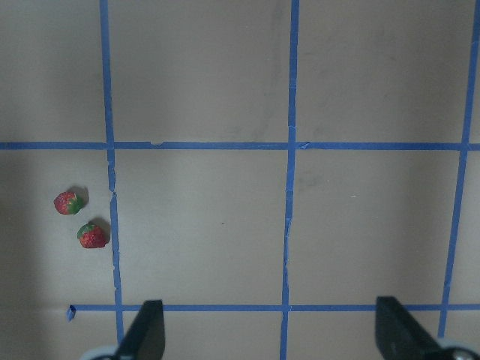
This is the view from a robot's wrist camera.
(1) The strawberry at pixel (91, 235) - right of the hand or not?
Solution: No.
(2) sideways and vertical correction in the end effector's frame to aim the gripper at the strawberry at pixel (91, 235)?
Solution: The in-plane displacement from the gripper axis to the strawberry at pixel (91, 235) amounts to 21.4 centimeters to the left and 4.5 centimeters down.
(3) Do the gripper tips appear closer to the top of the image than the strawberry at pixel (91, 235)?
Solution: No.
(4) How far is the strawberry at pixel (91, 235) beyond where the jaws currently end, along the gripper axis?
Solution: Only counting the approach direction, the strawberry at pixel (91, 235) is forward of the fingertip plane by 29.5 centimeters.
